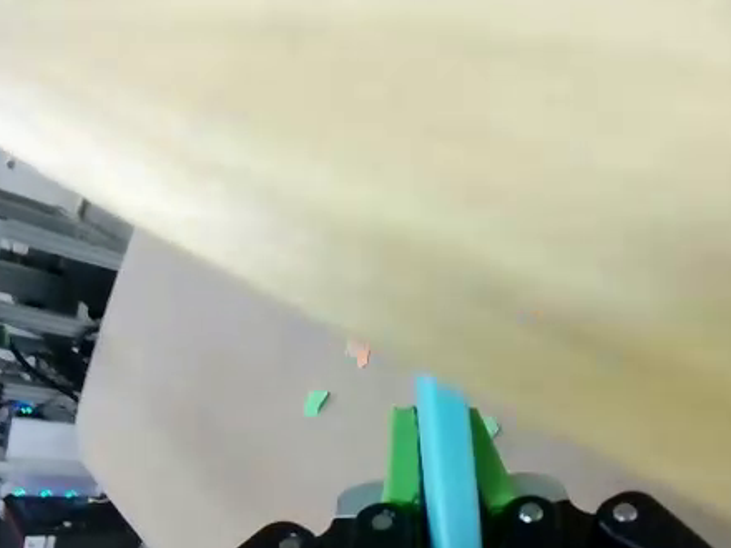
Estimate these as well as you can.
From where this photo was taken, how far away is the surface at (70, 347)? [metres] No need to be exact.
2.02 m.

How much is the distance from the surface at (304, 357) to the surface at (356, 528)? [metres] No need to be exact.
0.40 m.

From this vantage point, how far off is the surface at (304, 357)? [metres] No need to be exact.
0.50 m.

How far back from the lens is the surface at (17, 449)? [metres] No need to be exact.
1.88 m.

Of the surface at (191, 392) and the surface at (356, 528), which has the smaller depth?
The surface at (356, 528).

How far away does the surface at (166, 283) sit from the point where this was shot? [metres] No need to be exact.
0.65 m.

I'd like to know the distance between the surface at (532, 440) and the surface at (166, 283). [metres] No need to be exact.
0.45 m.

